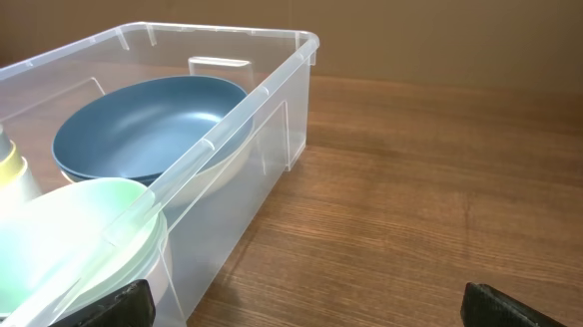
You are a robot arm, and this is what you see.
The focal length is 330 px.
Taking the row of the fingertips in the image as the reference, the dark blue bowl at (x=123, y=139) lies above it.
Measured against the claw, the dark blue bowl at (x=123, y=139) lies left.
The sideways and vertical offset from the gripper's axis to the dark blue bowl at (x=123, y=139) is 9 inches to the left and 2 inches down.
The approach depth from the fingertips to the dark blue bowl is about 12 inches.
